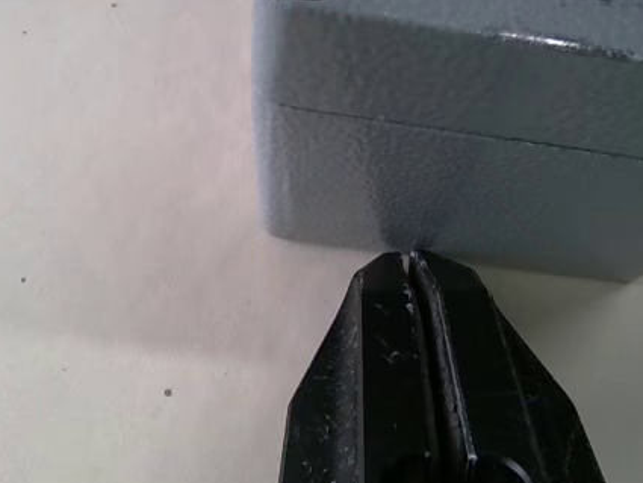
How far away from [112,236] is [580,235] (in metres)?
0.074

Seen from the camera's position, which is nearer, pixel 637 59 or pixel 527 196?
pixel 637 59

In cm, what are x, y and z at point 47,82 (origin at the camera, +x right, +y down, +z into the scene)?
(-5.1, -3.0, 11.2)

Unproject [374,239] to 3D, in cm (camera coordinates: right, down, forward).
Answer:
(0.8, 0.0, 9.4)

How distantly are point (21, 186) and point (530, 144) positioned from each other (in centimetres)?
8.6

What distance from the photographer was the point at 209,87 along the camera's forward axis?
11.4 centimetres

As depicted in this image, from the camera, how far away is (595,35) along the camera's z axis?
5.0 centimetres

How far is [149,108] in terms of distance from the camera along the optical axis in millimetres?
111

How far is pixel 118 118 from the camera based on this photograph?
11.0 centimetres

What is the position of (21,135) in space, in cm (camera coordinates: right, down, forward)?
(-5.4, -1.9, 10.8)

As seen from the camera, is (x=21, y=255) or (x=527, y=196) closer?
(x=527, y=196)

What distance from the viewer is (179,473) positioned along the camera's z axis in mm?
90

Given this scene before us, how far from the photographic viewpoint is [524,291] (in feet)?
0.330

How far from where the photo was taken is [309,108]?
0.060 metres

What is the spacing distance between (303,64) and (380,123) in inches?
0.42

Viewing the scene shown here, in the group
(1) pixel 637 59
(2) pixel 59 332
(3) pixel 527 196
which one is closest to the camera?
(1) pixel 637 59

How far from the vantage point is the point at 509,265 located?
98mm

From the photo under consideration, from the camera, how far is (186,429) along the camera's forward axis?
0.301 ft

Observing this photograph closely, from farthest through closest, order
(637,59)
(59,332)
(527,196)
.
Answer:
(59,332) > (527,196) > (637,59)

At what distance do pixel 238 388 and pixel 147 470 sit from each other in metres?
0.017

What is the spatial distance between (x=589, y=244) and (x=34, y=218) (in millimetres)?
90

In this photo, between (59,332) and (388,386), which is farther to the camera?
(59,332)
